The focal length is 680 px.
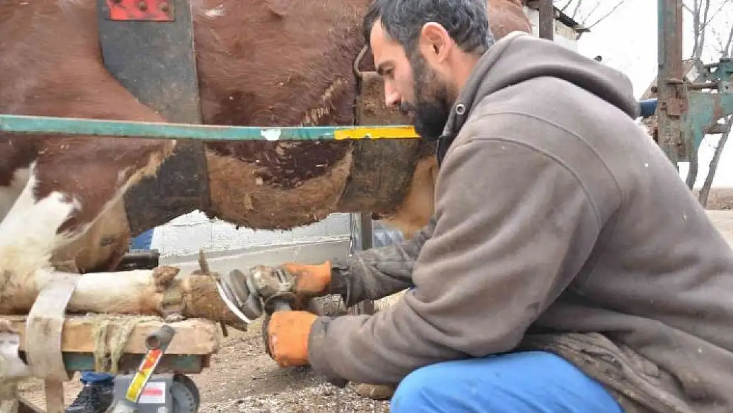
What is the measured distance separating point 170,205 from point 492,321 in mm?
1573

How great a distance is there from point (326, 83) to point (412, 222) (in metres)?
0.93

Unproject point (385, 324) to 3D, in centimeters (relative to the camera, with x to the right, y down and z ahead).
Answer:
(4, 25, 146)

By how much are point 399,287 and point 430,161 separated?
0.74 m

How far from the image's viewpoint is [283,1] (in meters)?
2.50

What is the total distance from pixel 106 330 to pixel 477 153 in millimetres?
1091

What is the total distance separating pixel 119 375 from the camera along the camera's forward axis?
1.79 m

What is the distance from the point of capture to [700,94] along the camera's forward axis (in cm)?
324

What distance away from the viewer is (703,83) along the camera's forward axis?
3.44 m

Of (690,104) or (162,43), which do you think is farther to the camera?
(690,104)

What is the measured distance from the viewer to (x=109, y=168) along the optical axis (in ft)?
7.13

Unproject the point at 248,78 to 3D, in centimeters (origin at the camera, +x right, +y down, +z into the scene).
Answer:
(-42, -46, 243)

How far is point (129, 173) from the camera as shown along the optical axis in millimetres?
2217

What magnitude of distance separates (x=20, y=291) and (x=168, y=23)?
989 mm

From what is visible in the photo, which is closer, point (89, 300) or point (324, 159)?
point (89, 300)

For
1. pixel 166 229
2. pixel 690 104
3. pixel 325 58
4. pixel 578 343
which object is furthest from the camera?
pixel 166 229

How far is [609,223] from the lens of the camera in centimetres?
132

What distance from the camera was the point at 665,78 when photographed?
3.18 metres

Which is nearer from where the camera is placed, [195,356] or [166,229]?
[195,356]

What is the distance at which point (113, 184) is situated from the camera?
218cm

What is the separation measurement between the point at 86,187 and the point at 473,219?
4.50 ft

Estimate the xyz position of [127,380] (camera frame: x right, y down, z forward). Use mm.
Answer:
(-621, 452, 1753)

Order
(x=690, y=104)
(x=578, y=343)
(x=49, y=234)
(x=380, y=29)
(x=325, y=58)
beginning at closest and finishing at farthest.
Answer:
1. (x=578, y=343)
2. (x=380, y=29)
3. (x=49, y=234)
4. (x=325, y=58)
5. (x=690, y=104)
